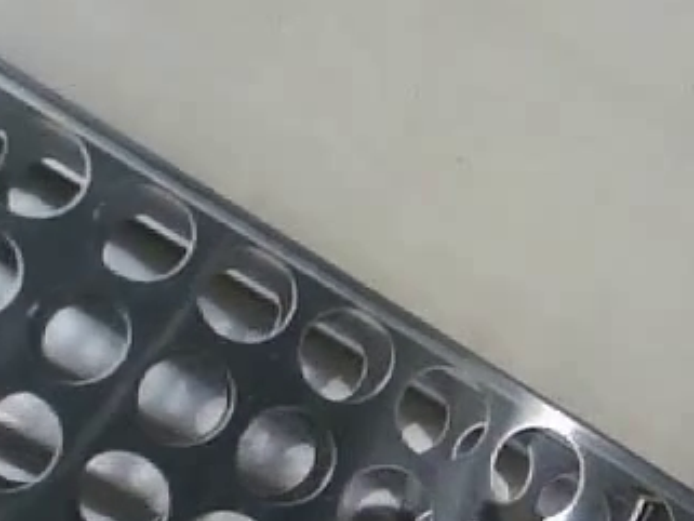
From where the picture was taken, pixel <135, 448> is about 23 centimeters away.
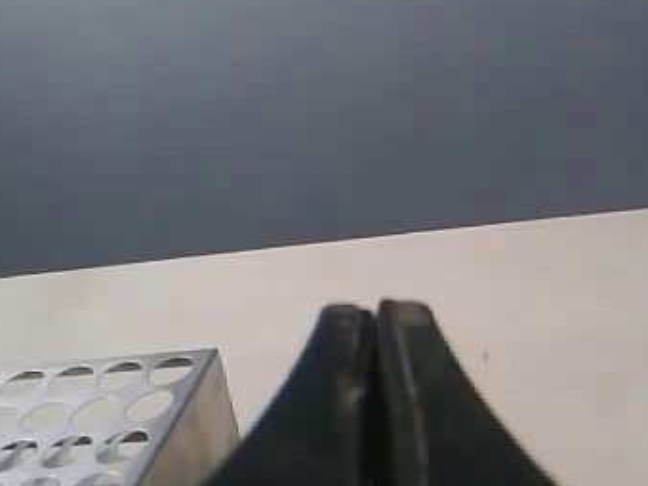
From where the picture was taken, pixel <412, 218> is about 103 centimeters away.
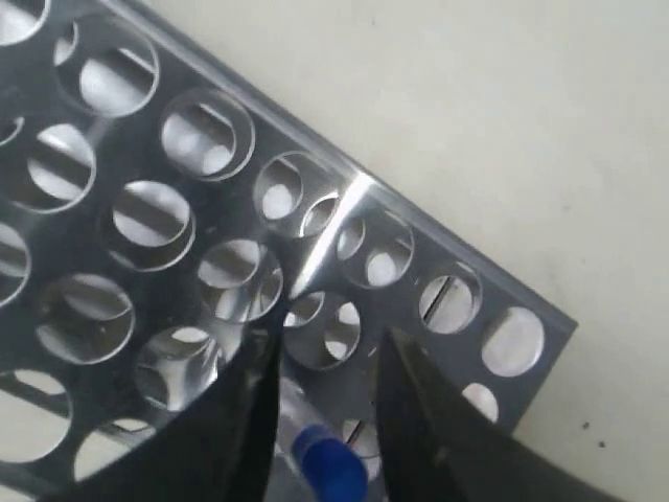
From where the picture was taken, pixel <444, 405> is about 8 centimeters away.
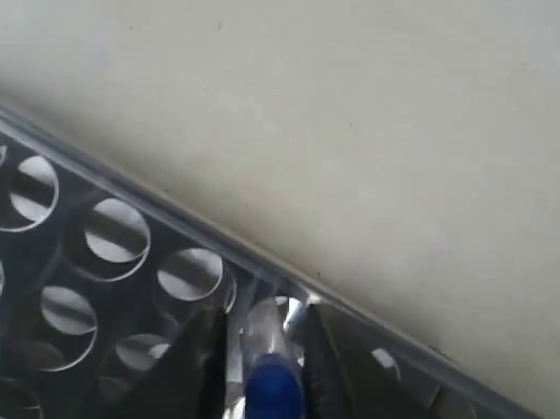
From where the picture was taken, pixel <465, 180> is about 24 centimeters away.
